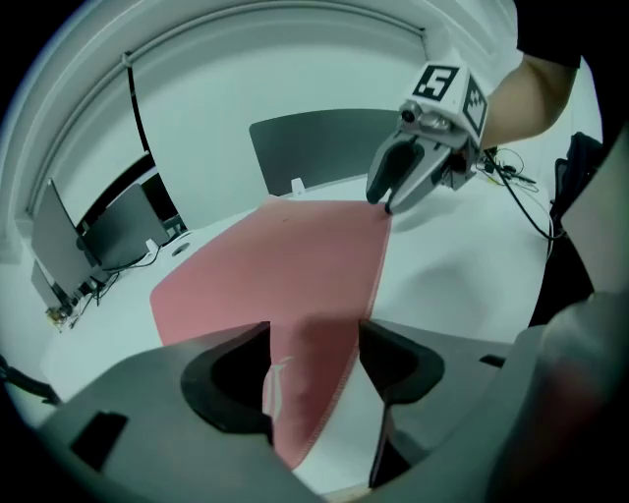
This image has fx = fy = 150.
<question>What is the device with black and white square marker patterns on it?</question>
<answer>A hand-held gripper</answer>
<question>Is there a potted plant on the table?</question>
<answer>No, there is no potted plant on the table.</answer>
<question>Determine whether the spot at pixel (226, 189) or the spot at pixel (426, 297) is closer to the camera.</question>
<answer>spot at pixel (426, 297)</answer>
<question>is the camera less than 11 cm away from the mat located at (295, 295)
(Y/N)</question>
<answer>N</answer>
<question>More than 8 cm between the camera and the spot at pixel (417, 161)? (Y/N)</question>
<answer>Y</answer>
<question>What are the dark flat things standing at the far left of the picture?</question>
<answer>They look like computer monitors.</answer>
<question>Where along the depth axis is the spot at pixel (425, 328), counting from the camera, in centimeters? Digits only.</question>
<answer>12</answer>
